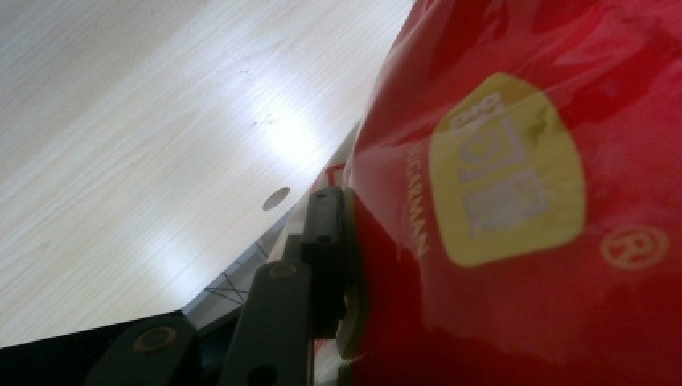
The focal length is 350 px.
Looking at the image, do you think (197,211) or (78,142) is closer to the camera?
(78,142)

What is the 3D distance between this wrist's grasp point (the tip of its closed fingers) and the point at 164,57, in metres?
0.187

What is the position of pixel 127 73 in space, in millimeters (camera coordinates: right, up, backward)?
(-130, 73, -212)

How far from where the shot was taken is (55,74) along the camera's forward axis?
183 millimetres

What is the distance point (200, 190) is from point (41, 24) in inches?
9.00

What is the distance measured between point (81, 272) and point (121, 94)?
6.48 inches

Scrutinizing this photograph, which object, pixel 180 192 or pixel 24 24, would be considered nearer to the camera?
pixel 24 24

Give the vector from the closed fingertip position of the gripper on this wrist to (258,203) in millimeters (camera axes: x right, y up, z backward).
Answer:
(-128, -9, -396)

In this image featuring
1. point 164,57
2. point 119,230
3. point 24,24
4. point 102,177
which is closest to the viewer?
point 24,24

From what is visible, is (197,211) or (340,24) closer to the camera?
(340,24)

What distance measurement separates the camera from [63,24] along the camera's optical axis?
0.168 meters

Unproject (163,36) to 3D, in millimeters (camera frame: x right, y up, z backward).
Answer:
(-106, 94, -208)

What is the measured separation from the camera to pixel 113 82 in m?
0.210

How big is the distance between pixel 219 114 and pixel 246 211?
217 millimetres

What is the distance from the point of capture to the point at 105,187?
0.881ft

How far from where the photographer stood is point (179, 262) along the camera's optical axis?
410 mm

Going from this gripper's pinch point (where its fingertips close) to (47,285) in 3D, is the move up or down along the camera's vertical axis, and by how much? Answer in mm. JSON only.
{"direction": "down", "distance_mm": 65}

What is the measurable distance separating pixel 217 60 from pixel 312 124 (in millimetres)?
205

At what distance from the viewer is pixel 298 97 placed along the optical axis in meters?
0.372

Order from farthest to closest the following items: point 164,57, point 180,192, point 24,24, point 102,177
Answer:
1. point 180,192
2. point 102,177
3. point 164,57
4. point 24,24

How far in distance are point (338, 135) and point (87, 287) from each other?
1.213ft

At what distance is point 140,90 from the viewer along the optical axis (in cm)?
22.8

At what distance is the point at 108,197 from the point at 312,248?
0.878 ft

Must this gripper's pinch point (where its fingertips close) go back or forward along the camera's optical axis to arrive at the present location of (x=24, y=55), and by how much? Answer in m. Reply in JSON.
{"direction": "forward", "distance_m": 0.055}

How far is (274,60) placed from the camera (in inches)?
11.73

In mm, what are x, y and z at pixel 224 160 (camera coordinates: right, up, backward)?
(-122, 35, -368)

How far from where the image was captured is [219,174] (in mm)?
381
